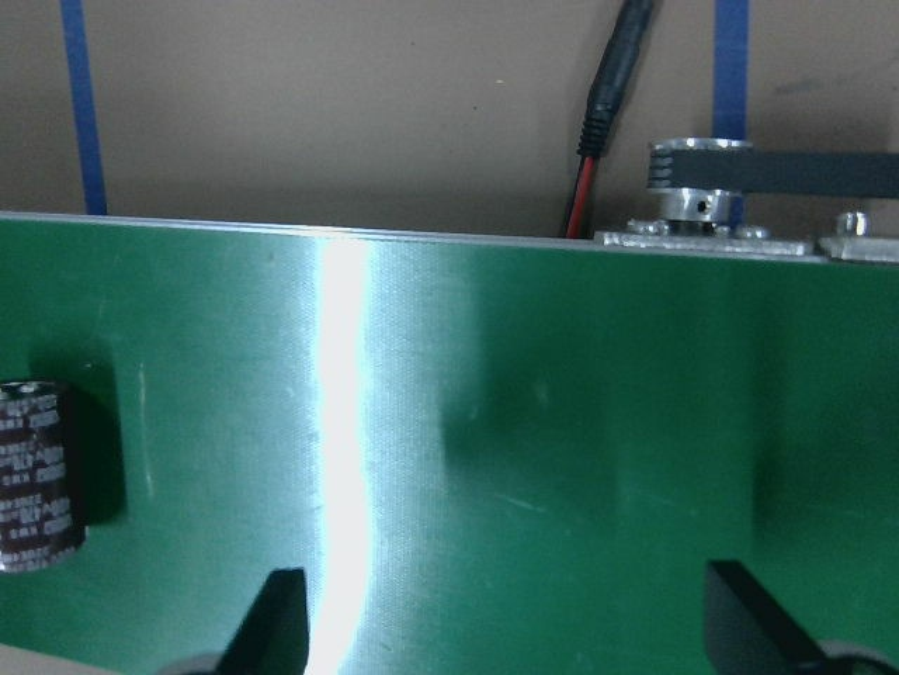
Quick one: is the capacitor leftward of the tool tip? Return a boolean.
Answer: True
